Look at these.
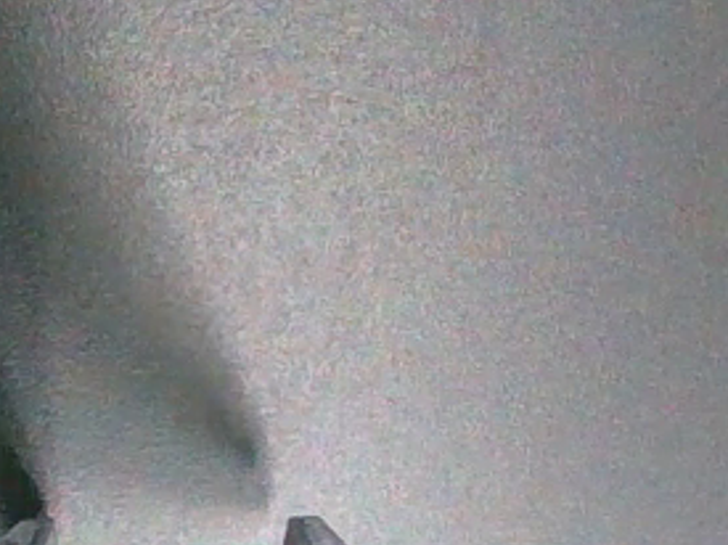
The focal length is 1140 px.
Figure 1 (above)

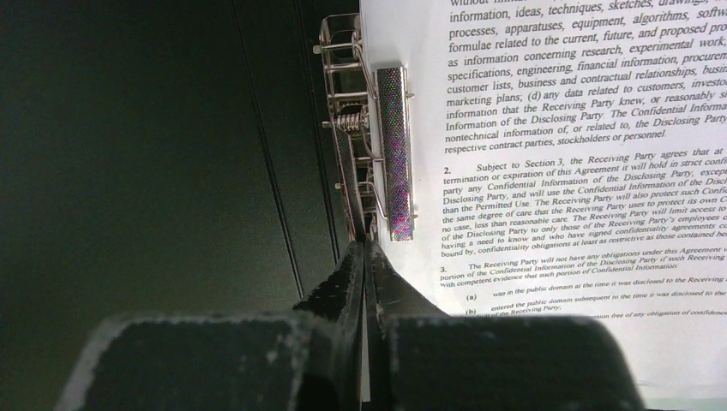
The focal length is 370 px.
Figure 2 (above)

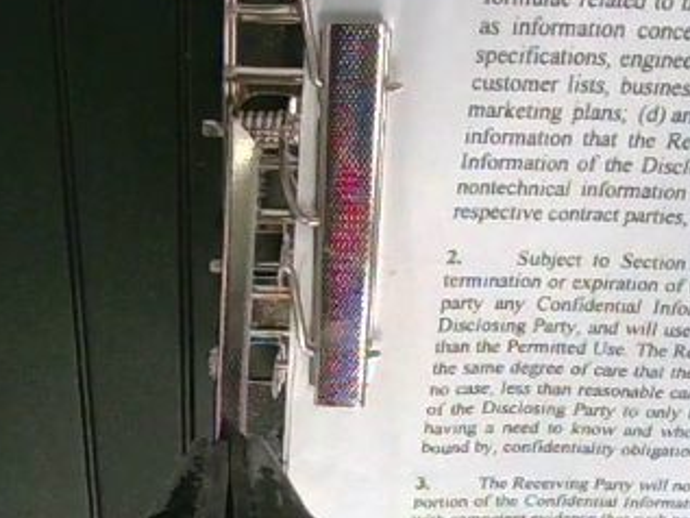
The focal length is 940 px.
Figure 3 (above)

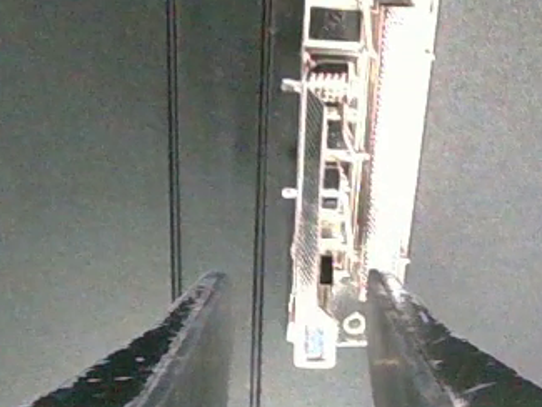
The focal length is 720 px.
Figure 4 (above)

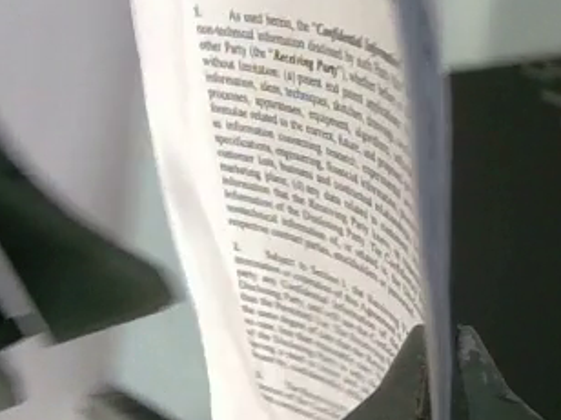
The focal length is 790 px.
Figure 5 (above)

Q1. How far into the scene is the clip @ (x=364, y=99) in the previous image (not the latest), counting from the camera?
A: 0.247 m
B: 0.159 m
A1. B

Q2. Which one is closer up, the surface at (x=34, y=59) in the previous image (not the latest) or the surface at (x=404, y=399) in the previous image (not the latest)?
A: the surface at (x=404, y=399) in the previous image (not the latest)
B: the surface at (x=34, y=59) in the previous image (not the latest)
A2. A

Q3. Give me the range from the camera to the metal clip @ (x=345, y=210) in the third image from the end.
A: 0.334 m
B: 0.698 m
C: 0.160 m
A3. C

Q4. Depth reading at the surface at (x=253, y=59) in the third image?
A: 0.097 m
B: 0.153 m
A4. B

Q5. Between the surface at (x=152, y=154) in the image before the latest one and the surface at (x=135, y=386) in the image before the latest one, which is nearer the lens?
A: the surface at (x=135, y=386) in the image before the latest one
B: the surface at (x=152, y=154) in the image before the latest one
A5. A

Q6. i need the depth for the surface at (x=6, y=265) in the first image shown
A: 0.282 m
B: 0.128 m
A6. B

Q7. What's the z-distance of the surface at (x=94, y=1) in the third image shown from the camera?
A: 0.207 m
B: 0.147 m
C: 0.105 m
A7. B

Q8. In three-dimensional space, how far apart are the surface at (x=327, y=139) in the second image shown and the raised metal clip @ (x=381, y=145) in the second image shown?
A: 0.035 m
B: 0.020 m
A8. B

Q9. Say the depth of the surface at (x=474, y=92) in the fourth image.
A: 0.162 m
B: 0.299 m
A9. A

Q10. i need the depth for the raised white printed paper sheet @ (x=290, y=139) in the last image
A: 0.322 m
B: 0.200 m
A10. B

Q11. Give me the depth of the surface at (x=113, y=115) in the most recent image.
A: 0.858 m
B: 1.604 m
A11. A

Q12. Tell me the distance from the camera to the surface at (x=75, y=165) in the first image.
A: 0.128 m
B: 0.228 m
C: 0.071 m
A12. A

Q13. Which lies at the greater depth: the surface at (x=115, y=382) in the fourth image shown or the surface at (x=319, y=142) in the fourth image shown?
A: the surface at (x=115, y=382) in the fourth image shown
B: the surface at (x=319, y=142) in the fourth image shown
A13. B

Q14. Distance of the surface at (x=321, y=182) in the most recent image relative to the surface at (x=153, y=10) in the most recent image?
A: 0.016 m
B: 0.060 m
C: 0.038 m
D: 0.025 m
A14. B

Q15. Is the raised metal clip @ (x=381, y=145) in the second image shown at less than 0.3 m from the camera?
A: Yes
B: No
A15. A

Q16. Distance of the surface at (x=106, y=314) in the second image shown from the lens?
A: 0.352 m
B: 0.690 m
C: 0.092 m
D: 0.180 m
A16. D

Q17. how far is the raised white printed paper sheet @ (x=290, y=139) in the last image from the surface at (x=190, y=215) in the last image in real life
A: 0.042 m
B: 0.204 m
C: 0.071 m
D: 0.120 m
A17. A

